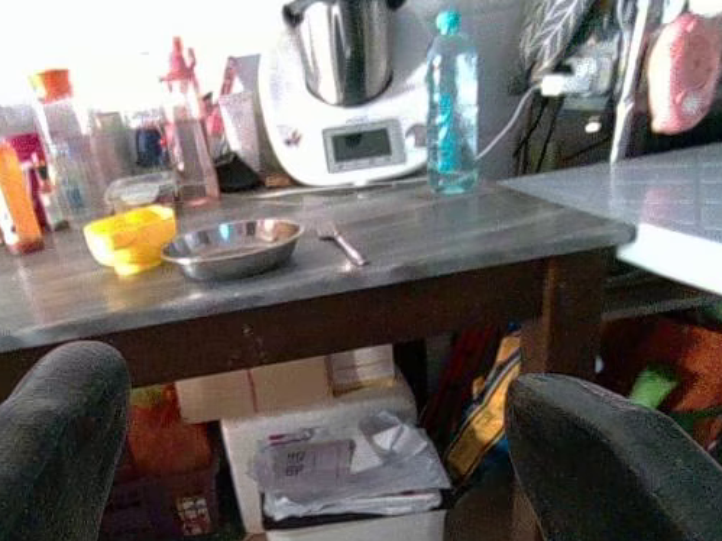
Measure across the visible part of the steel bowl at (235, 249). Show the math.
True span ≈ 14.7 cm
Edges: (164, 257), (296, 243)
Span in the image = √((296 - 164)² + (257 - 243)²) = 133 px
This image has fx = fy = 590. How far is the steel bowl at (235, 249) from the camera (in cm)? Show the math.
Distance from the camera = focal length · true span / span in the image = 590 · 14.7 / 133 = 65.2 cm
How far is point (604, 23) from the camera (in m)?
0.95
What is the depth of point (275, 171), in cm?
114.4
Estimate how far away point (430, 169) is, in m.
0.85
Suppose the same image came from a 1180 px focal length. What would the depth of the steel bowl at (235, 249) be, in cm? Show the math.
Distance from the camera = focal length · true span / span in the image = 1180 · 14.7 / 133 = 130.4 cm
